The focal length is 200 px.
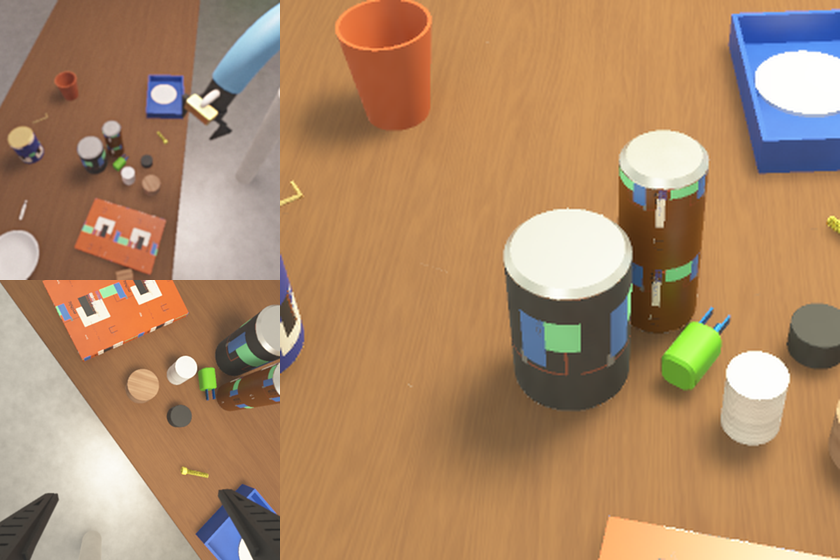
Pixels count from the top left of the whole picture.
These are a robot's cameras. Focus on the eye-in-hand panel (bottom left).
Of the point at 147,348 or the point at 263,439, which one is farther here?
the point at 263,439

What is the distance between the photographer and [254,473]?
1.263 feet

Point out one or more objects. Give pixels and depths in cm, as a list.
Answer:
- cylinder [182, 370]: 32.2 cm
- plug [207, 381]: 35.0 cm
- can [266, 387]: 26.4 cm
- bolt [193, 472]: 35.3 cm
- book [114, 304]: 34.2 cm

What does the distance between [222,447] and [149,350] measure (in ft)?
0.736

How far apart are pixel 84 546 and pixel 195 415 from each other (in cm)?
77.0

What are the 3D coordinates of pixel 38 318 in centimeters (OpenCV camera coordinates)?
(-17.1, -17.1, 32.8)

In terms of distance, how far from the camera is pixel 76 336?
1.073ft

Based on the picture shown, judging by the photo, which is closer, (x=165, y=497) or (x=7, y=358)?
(x=165, y=497)

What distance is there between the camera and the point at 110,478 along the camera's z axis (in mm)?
965

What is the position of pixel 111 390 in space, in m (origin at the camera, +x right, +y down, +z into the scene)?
(-0.050, -0.052, 0.344)

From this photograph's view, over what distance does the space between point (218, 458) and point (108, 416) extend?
21.5 cm

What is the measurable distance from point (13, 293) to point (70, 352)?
0.134 m

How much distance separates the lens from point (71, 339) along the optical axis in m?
0.336

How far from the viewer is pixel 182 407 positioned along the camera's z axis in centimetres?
34.3

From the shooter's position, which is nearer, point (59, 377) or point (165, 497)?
point (165, 497)

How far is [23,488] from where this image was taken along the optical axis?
0.890 meters

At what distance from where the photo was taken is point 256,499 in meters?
0.366

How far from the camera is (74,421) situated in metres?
0.949
